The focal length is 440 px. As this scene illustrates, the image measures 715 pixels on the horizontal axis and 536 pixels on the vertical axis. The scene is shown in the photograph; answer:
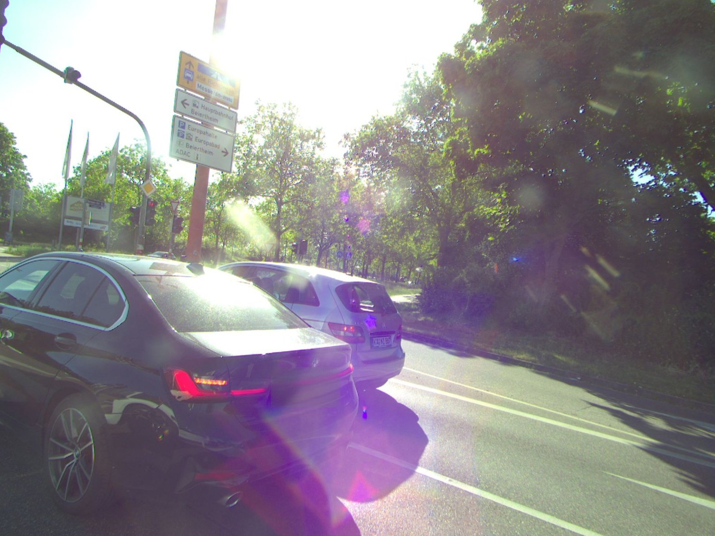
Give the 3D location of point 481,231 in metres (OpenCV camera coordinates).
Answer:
(4.34, -1.23, 15.55)

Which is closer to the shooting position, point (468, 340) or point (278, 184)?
point (468, 340)

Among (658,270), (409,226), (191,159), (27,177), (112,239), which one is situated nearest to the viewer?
(191,159)

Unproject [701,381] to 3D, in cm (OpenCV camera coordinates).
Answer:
(780, 248, 1010)

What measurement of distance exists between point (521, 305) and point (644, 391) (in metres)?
6.04

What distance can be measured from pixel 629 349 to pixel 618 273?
10.8 feet

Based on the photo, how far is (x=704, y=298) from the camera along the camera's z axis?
40.1 ft

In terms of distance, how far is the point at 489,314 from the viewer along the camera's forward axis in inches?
607

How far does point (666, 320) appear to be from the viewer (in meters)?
11.7

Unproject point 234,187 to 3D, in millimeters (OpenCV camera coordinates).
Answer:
(-10352, -6509, 37260)

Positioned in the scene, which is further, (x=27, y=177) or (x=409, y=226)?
(x=27, y=177)

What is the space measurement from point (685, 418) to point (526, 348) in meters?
5.06

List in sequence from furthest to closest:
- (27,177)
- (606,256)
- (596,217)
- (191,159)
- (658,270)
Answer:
(27,177), (606,256), (658,270), (191,159), (596,217)

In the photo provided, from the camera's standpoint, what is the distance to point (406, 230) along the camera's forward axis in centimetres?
2826

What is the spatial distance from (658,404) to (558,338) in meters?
4.49

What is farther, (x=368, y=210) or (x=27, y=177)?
(x=27, y=177)

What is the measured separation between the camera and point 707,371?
34.5 ft

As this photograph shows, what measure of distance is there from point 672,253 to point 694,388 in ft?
19.5

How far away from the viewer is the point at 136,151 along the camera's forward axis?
39.3 m

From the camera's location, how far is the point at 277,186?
111ft

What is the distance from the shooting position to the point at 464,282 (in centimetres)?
1676

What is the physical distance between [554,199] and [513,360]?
4.26 metres

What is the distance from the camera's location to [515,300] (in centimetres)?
1561
